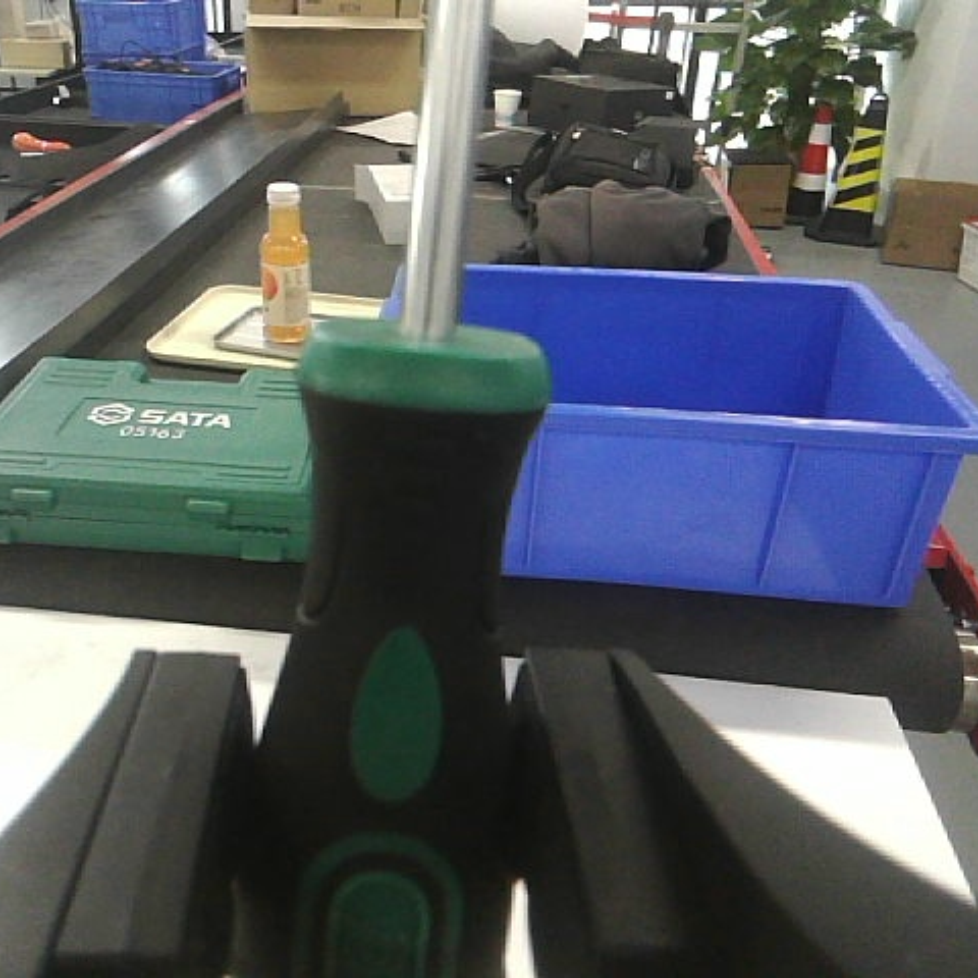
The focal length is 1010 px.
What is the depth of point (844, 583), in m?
0.815
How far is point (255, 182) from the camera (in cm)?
185.3
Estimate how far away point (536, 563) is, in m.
0.845
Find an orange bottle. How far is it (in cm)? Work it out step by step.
Location: (282, 263)
Endpoints: (281, 182), (288, 345)
Apparent span = √((288 − 281)² + (345 − 182)²) = 163 px
Actual span ≈ 20.1 cm
Distance = focal length × actual span ÷ apparent span = 1010 × 20.1 ÷ 163 = 124.5 cm
